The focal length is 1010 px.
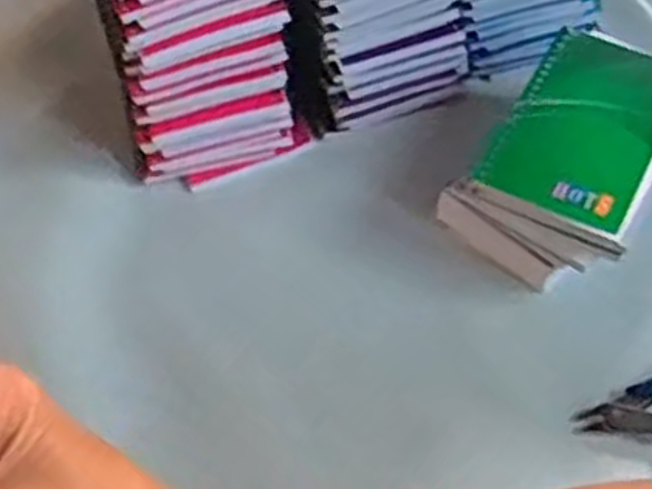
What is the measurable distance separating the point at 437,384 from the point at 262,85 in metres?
0.20

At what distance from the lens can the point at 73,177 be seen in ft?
2.07

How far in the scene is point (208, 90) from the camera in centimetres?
57.3

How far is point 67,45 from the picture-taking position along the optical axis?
681mm

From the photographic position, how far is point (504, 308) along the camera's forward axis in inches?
22.08

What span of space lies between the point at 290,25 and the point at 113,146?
0.16 m

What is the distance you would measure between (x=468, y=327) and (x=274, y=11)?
0.665 ft

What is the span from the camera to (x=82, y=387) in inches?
21.02

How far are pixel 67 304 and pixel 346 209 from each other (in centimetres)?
16.8

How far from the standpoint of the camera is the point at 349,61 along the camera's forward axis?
1.975 ft

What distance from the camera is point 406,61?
2.033 ft

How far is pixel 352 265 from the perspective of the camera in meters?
0.58

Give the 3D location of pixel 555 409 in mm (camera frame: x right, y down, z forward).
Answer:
(117, 84, 519)

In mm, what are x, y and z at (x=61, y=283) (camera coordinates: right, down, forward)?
(-146, 21, 572)

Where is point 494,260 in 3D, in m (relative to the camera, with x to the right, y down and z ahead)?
(0.096, 0.009, 0.574)

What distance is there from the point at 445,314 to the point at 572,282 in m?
0.07

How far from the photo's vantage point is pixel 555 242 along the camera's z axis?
53.1 cm
